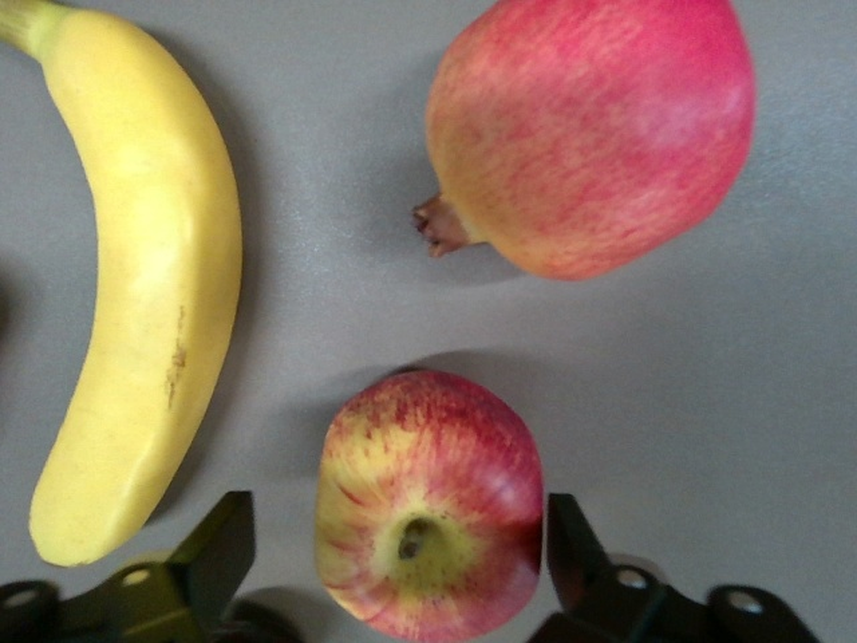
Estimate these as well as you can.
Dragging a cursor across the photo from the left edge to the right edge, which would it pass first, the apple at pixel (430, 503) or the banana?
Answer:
the banana
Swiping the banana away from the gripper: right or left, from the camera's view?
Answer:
left
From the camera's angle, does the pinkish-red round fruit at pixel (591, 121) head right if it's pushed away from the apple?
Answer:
yes
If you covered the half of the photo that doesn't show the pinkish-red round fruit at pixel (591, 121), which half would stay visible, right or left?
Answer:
right
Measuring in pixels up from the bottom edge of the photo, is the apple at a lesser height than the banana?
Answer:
yes
